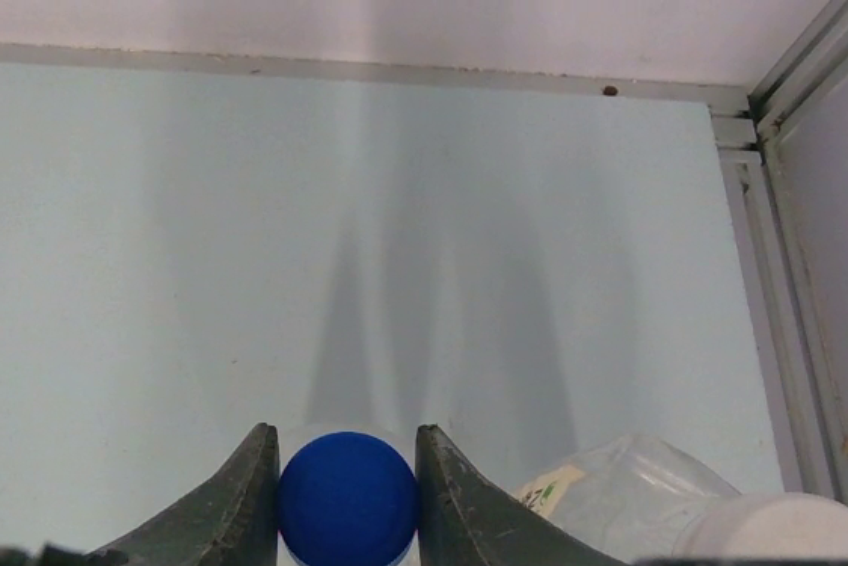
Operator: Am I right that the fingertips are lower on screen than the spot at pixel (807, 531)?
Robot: no
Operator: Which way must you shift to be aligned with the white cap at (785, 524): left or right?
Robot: right
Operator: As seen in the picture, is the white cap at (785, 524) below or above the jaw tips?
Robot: below
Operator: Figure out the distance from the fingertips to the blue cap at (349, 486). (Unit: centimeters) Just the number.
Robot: 2.5
